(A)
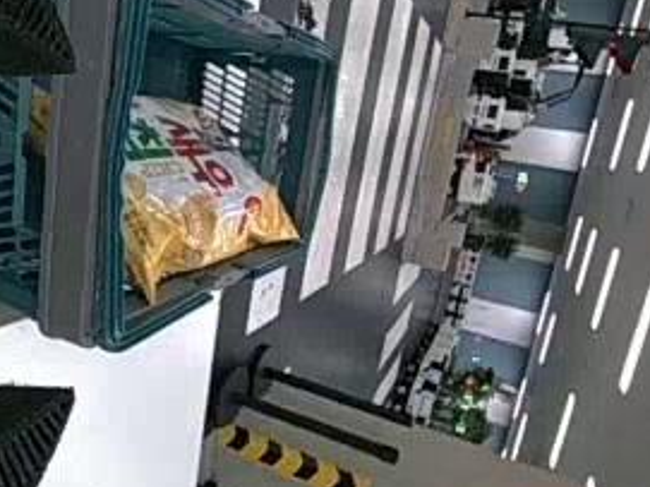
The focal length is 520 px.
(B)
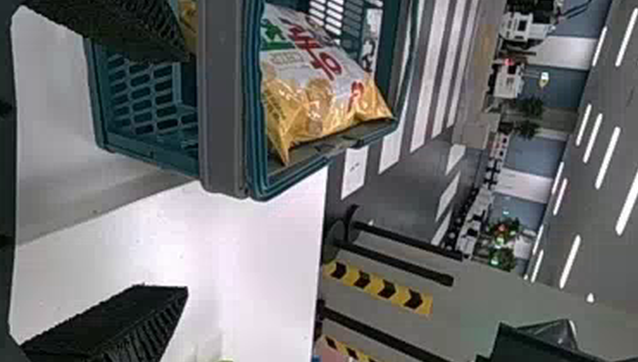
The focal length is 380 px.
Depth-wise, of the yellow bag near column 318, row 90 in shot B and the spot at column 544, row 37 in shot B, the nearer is the yellow bag near column 318, row 90 in shot B.
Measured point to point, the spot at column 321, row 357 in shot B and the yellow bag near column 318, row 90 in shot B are 10 feet apart.
